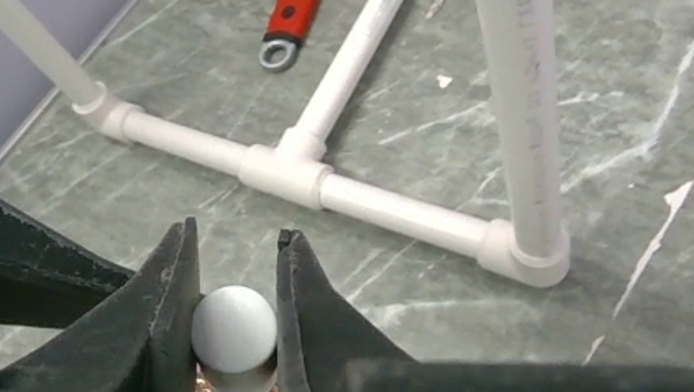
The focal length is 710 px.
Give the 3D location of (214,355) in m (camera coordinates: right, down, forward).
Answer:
(-0.022, 0.026, 0.116)

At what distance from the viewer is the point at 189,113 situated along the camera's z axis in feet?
1.981

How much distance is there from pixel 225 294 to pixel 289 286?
1.8 centimetres

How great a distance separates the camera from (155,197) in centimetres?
57.3

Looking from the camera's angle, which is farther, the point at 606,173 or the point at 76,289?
the point at 606,173

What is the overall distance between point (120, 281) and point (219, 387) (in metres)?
0.044

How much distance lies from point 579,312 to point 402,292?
0.108 m

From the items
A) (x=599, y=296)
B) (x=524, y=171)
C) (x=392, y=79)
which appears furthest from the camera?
(x=392, y=79)

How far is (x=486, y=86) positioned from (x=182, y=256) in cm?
44.5

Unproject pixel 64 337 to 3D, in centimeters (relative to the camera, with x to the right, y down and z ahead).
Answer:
(-3.5, 1.8, 8.6)

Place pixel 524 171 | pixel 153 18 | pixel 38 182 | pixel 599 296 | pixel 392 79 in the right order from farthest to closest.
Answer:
pixel 153 18, pixel 38 182, pixel 392 79, pixel 599 296, pixel 524 171

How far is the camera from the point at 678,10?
0.521 metres

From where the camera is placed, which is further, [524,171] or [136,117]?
[136,117]

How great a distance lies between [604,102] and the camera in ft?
1.657

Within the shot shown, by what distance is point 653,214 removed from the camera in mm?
462

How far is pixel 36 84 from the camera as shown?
69.6 centimetres

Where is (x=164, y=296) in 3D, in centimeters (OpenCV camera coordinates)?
(-2.6, 1.4, 10.1)

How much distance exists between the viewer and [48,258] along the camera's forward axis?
14.6cm

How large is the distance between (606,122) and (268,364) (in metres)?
0.429

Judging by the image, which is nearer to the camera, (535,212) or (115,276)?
(115,276)

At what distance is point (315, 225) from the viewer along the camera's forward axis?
52.2cm

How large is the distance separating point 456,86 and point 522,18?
0.303 metres

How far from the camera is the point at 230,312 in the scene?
119 millimetres
